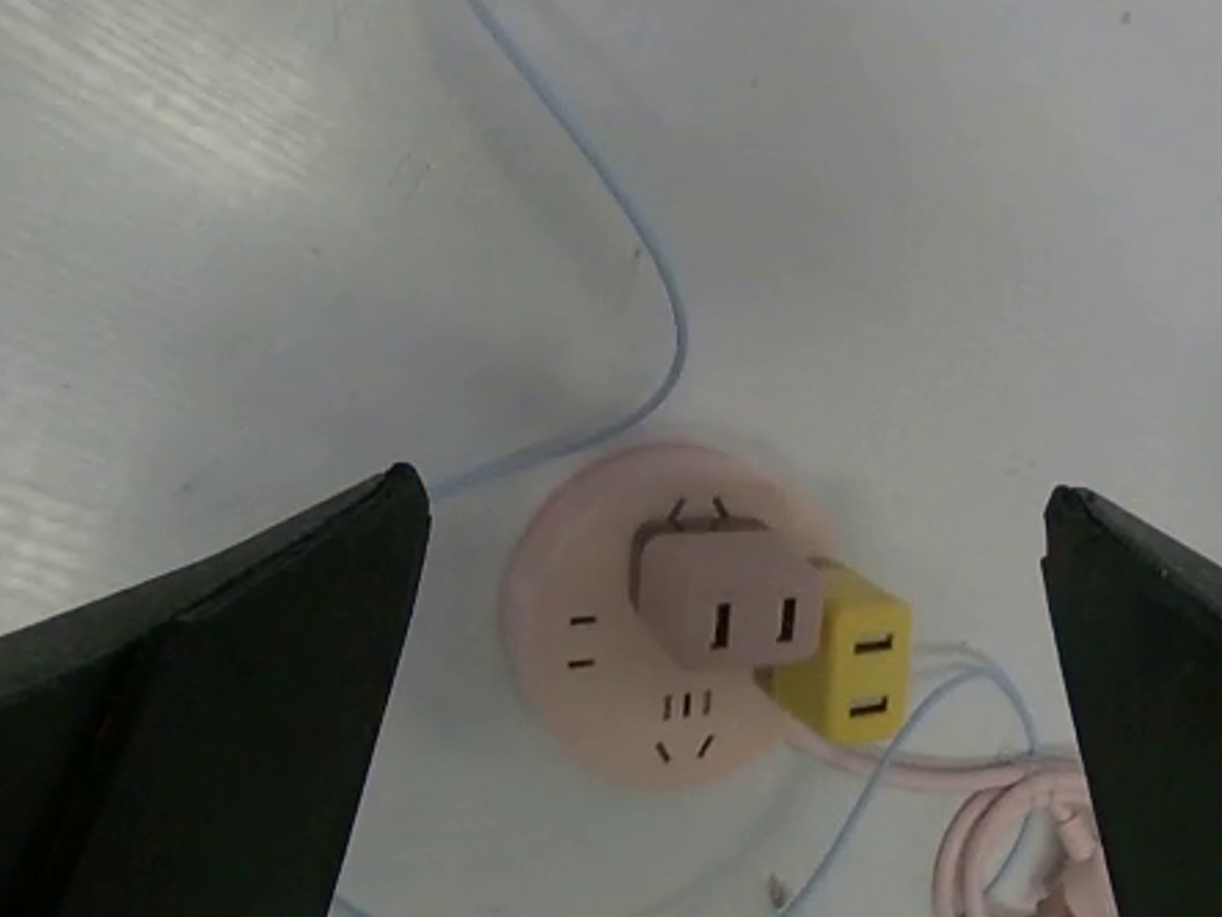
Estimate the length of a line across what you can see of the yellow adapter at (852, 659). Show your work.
True size ≈ 4.2 cm
Opposite edges: (817, 731), (886, 593)
Size in the image = sqrt((886 - 817)^2 + (731 - 593)^2) = 154 px
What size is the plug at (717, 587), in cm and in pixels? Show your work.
True size ≈ 5.2 cm
Opposite edges: (631, 587), (821, 587)
Size in the image = 821 - 631 = 190 px
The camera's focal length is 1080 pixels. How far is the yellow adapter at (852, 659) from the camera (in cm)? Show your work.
Distance from the camera = focal length * true size / size in the image = 1080 * 4.2 / 154 = 29.5 cm
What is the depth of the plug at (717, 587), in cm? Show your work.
Distance from the camera = focal length * true size / size in the image = 1080 * 5.2 / 190 = 29.6 cm
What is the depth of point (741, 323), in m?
0.344
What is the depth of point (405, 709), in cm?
31.4
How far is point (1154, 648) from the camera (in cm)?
10.6
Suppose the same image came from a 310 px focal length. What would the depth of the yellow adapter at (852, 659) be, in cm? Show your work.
Distance from the camera = focal length * true size / size in the image = 310 * 4.2 / 154 = 8.5 cm
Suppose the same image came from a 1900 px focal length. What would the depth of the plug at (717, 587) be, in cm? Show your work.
Distance from the camera = focal length * true size / size in the image = 1900 * 5.2 / 190 = 52.0 cm
